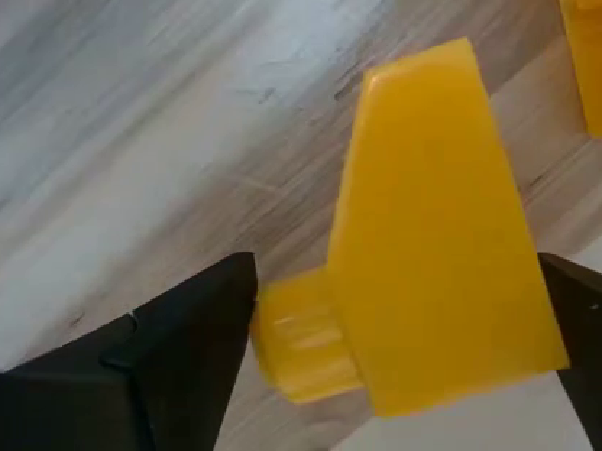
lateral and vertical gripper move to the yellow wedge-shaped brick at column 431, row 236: Right: 0.4 centimeters, then up: 1.9 centimeters.
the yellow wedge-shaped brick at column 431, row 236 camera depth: 8.7 centimeters.
